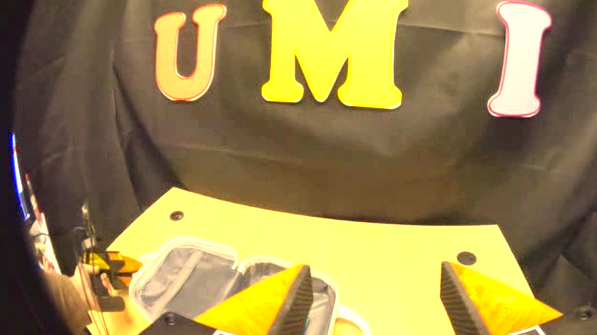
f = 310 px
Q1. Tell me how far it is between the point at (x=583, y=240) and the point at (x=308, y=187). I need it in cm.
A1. 93.2 cm

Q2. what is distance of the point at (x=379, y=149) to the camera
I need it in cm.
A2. 74.8 cm

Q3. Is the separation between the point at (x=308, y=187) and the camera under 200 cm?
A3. yes

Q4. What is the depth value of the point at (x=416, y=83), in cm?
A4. 66.1 cm

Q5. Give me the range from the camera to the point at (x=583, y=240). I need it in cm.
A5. 69.0 cm

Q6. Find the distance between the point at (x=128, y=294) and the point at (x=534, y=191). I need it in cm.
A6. 104.7 cm

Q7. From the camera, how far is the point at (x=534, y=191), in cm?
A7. 67.0 cm

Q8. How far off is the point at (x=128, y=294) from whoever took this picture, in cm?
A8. 54.9 cm

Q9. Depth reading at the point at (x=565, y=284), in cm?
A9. 73.7 cm

